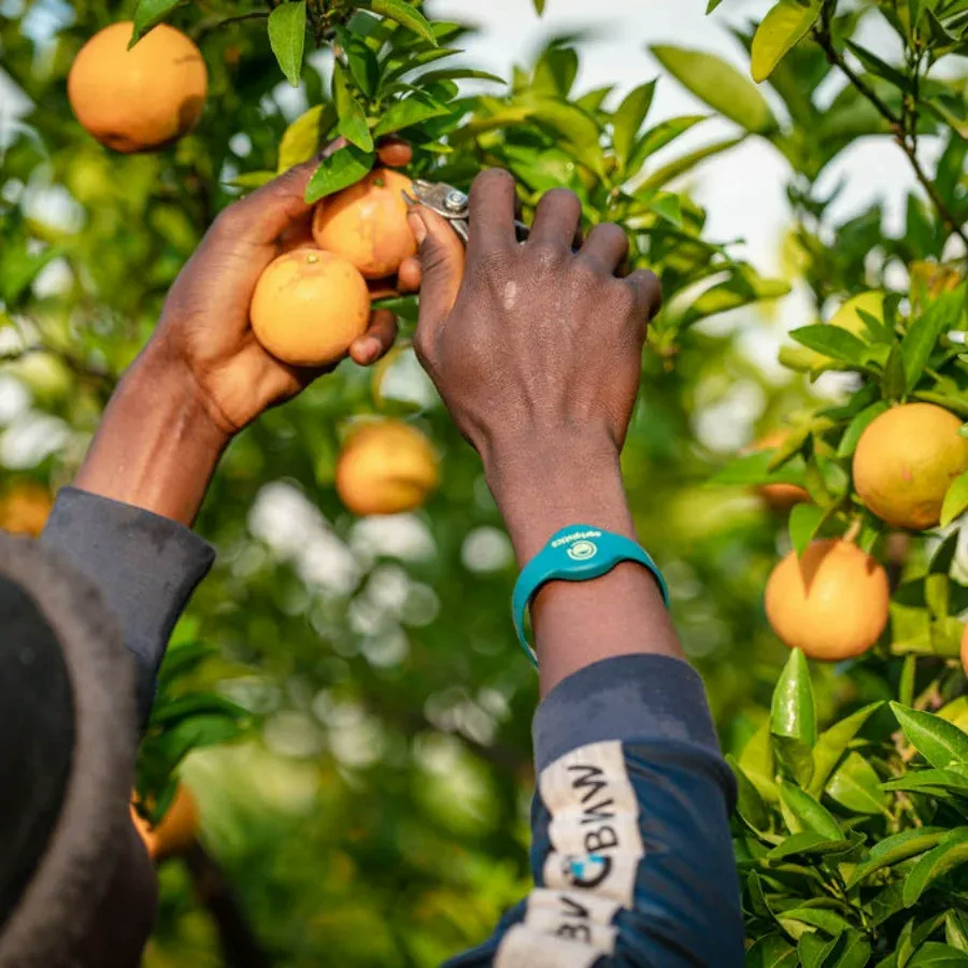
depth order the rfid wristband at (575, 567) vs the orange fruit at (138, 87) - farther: orange fruit
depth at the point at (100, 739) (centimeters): 86
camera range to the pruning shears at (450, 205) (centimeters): 113
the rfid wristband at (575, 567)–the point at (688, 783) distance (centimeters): 11
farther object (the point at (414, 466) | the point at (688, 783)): point at (414, 466)
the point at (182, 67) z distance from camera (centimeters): 125
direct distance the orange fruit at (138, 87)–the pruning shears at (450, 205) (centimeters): 23
